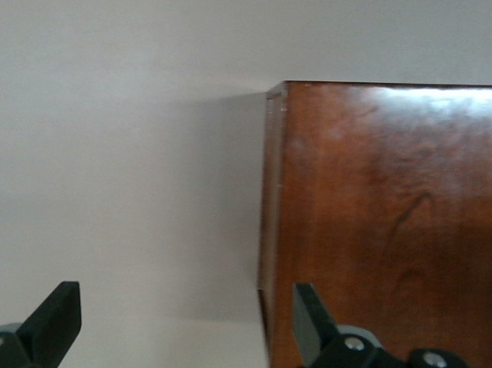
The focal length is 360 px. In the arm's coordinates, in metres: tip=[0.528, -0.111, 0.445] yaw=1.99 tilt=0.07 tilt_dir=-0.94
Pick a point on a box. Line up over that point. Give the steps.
Box: pixel (384, 227)
Where the gripper would land: (222, 174)
Offset right in the picture ≈ 0.183 m
Offset up in the picture ≈ -0.032 m
Picture right, in the arm's axes = (cos(yaw), sin(yaw)) = (cos(1.99), sin(1.99)) = (-0.407, 0.913)
Picture up, in the arm's axes = (-sin(yaw), cos(yaw)) = (-0.913, -0.407)
Move = offset right * picture right + offset up * picture up = 0.183 * (-0.407, 0.913) + (-0.032) * (-0.913, -0.407) = (-0.045, 0.180) m
Target = tip + move = (0.528, -0.111) + (-0.045, 0.180) = (0.483, 0.069) m
Distance to move = sqrt((-0.045)^2 + 0.180^2) = 0.186 m
Already lined up (within 0.02 m)? 0.186 >= 0.02, so no
